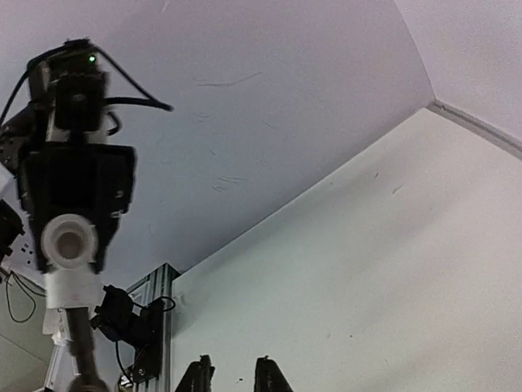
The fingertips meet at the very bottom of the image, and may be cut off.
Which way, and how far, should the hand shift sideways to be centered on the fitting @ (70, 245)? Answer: That's 104 mm left.
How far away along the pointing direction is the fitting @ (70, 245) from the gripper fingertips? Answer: Around 92 mm forward.
